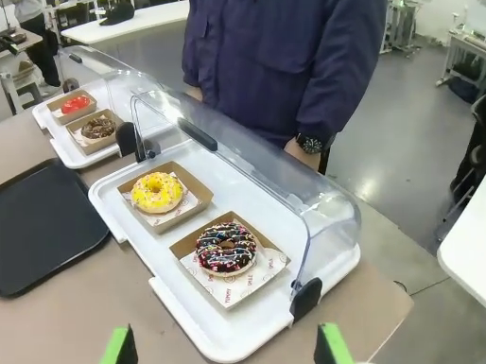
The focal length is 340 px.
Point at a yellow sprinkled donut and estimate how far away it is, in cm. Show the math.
Position in the image: (158, 191)
Opposite edges: (131, 192), (182, 192)
Apparent size = 182 - 131 = 51 px
True size: about 9.5 cm
Depth = focal length * true size / apparent size = 340 * 9.5 / 51 = 63.3 cm
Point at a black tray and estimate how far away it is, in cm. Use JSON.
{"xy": [38, 224], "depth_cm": 62.9}
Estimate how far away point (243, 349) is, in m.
0.42
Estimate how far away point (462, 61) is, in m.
3.05
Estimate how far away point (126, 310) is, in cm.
49.6
